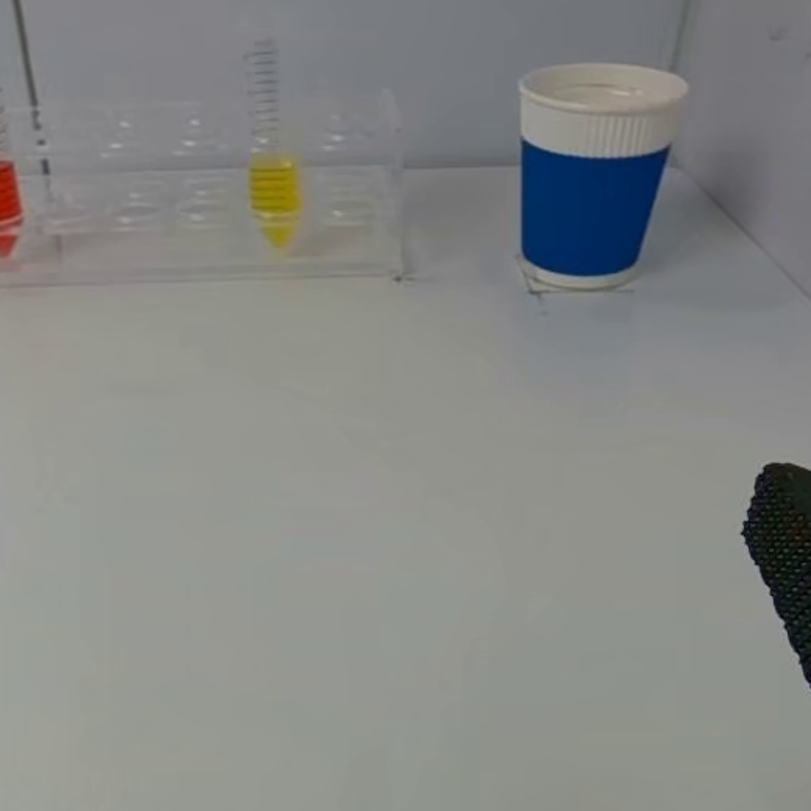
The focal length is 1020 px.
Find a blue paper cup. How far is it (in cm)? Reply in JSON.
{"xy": [601, 108], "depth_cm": 44.7}
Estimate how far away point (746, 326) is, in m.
0.470
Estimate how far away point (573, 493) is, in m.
0.370
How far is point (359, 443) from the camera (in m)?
0.401
